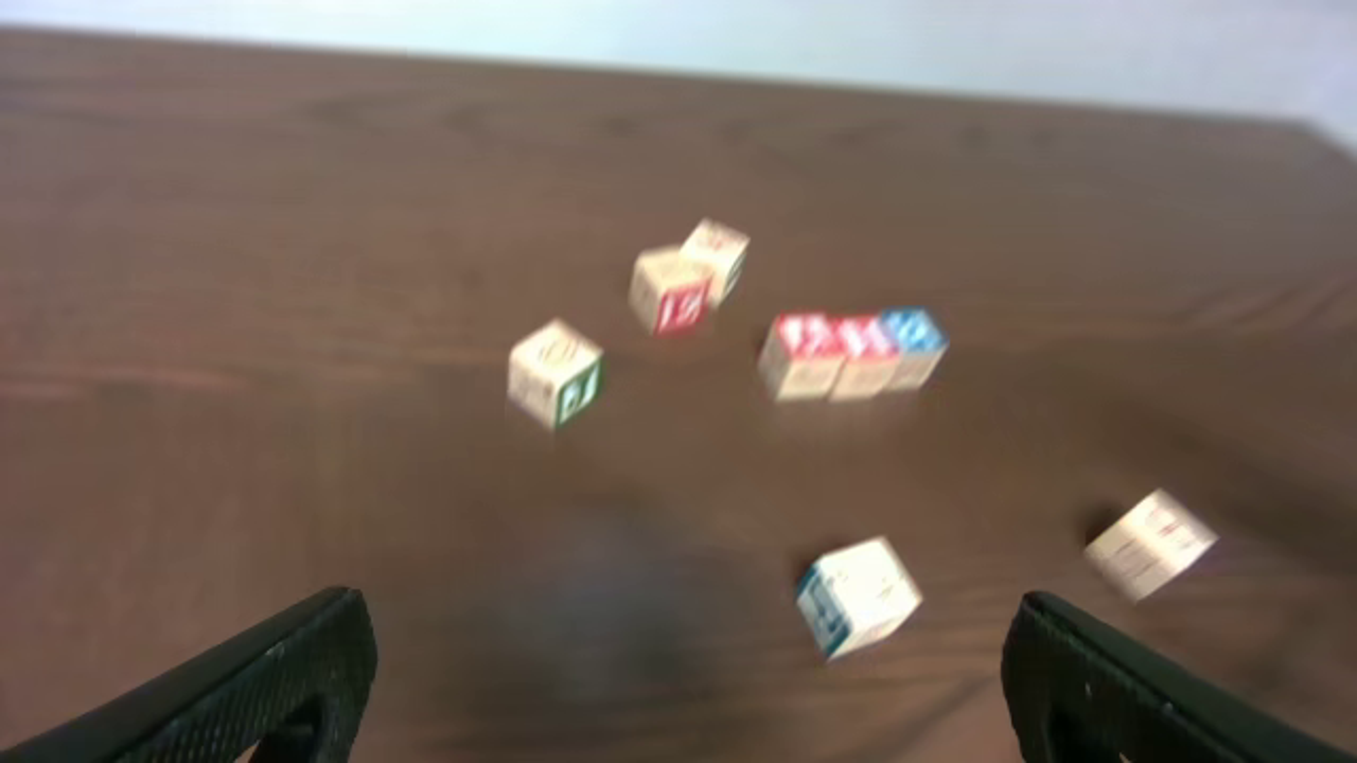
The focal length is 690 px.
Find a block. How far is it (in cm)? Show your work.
Position in the image: (859, 596)
Edges: (808, 620), (905, 572)
Apparent size = sqrt((905 - 808)^2 + (620 - 572)^2) = 108 px
Physical size ≈ 4.2 cm
Distance = focal length * physical size / apparent size = 690 * 4.2 / 108 = 26.8 cm
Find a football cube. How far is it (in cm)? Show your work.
Position in the image: (802, 357)
Edges: (760, 357), (844, 357)
Apparent size = 844 - 760 = 84 px
Physical size ≈ 4.4 cm
Distance = focal length * physical size / apparent size = 690 * 4.4 / 84 = 36.1 cm
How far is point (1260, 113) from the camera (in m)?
0.815
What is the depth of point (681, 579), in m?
0.280
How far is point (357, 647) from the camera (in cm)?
9.2
